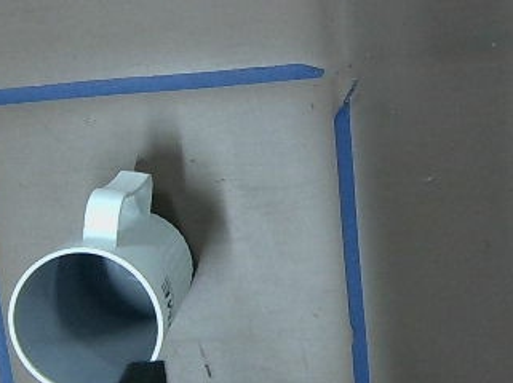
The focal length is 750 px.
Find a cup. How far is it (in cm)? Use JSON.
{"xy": [95, 307], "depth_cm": 47.2}
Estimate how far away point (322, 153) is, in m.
0.47
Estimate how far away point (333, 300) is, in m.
0.48
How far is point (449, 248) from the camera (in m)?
0.48
